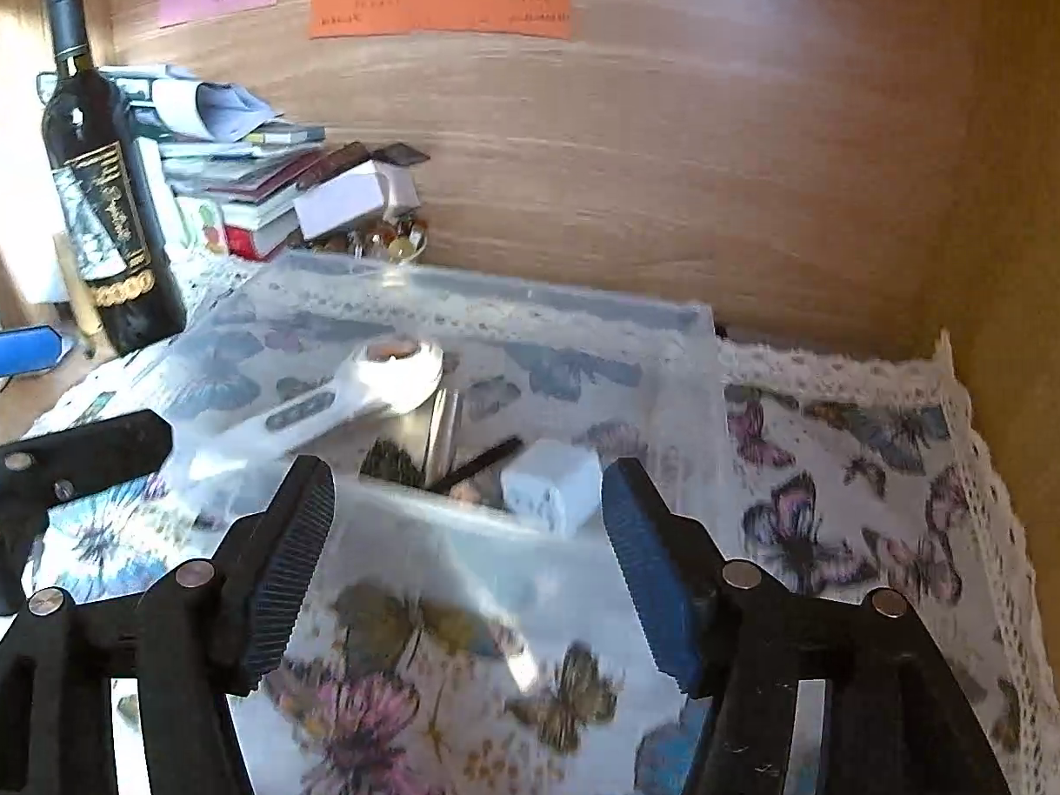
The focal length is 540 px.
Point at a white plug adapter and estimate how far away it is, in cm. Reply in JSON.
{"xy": [550, 484], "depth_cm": 21.8}
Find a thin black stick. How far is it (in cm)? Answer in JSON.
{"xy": [479, 462], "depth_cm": 26.8}
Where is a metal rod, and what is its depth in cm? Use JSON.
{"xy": [441, 427], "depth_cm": 29.6}
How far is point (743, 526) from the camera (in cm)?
23.0
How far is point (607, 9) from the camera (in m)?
0.307
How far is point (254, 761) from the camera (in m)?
0.143
